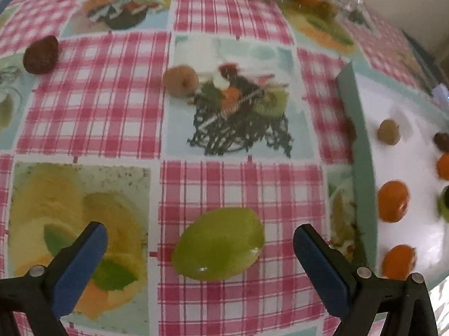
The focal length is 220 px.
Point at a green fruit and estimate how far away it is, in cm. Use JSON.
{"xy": [223, 242], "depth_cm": 10.4}
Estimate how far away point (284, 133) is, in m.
0.16
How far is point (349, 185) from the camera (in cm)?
15.5
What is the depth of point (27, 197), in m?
0.13
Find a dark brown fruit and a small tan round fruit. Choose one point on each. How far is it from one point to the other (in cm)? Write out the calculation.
Dark brown fruit: at (40, 59), depth ≈ 14.0 cm
Small tan round fruit: at (179, 80), depth ≈ 14.9 cm
Gap across the image ≈ 12.4 cm
Depth gap = 14.9 - 14.0 = 0.9 cm
Total distance = √(gap across the image² + depth gap²) = √(12.4² + 0.9²) = 12.4 cm
